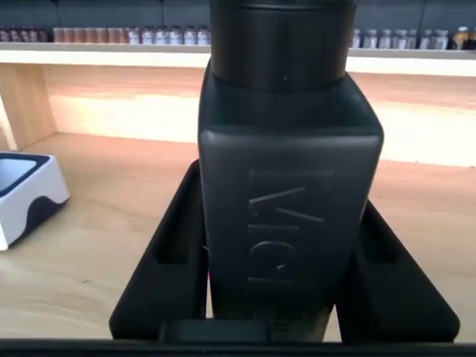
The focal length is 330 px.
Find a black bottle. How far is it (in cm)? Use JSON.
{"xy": [293, 137], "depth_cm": 6.0}
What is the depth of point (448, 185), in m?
0.416
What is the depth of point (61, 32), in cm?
190.4
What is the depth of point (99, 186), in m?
0.458
